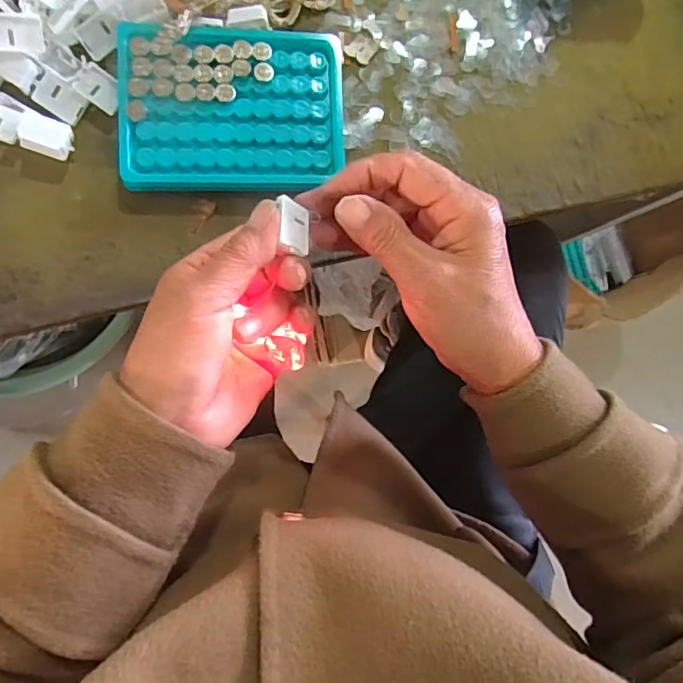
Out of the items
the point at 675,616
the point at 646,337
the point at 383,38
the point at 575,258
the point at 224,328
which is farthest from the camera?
the point at 646,337

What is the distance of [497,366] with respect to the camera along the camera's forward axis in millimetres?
253

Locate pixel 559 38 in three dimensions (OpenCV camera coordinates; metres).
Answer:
(0.150, -0.209, 0.359)

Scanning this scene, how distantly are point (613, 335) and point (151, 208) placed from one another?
1038 millimetres

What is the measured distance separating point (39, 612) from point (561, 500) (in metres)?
0.246

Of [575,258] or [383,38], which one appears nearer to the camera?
[383,38]

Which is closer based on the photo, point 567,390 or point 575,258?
point 567,390

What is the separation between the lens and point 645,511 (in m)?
0.255

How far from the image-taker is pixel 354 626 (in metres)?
0.207

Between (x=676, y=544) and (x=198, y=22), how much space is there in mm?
390

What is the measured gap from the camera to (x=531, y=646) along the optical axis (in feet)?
0.605

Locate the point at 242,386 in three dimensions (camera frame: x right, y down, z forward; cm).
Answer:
(-5.0, 2.2, 26.2)

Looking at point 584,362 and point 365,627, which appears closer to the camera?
point 365,627

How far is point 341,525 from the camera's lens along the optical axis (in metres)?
0.248

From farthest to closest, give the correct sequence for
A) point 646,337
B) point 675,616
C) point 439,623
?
1. point 646,337
2. point 675,616
3. point 439,623

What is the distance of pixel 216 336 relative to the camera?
232 millimetres

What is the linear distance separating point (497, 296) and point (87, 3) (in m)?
0.280

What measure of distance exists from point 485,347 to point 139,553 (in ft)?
0.602

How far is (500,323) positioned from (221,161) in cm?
18.7

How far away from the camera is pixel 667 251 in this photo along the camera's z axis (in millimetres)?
916

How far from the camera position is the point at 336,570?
22.5 centimetres

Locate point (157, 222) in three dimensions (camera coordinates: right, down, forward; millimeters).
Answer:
(-111, -72, 315)

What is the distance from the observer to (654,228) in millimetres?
915
